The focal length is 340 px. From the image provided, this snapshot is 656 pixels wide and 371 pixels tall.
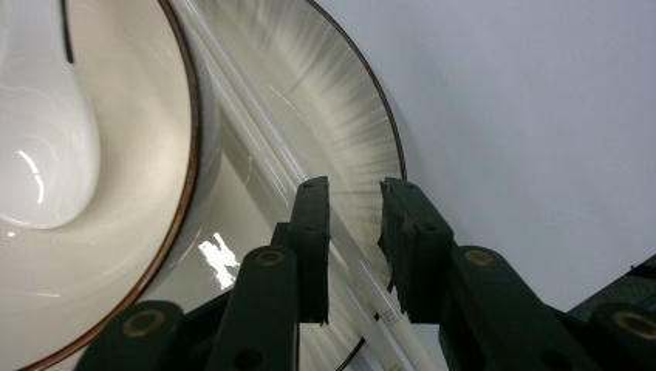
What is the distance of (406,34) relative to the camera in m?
0.151

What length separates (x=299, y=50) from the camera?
0.103m

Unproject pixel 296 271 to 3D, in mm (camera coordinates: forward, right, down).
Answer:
(66, -6, 17)

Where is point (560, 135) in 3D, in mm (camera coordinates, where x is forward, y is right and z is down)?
(157, 110, -23)

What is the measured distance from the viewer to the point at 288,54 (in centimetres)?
10.5

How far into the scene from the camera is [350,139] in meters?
0.112

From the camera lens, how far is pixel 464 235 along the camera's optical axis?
0.508 feet

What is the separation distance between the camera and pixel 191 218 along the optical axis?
6.6 cm

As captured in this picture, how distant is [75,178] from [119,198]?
2.3cm

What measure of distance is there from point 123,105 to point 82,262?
0.053m

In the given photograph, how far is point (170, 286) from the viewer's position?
0.402 ft

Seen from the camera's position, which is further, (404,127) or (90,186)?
(404,127)

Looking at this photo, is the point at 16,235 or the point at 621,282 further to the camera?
the point at 621,282

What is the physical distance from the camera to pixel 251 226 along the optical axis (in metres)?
0.122

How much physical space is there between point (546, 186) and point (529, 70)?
0.180ft

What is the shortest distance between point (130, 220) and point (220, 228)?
29 mm

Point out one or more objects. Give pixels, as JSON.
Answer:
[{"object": "white chopsticks", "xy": [256, 147]}]

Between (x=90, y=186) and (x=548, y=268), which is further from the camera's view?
(x=548, y=268)
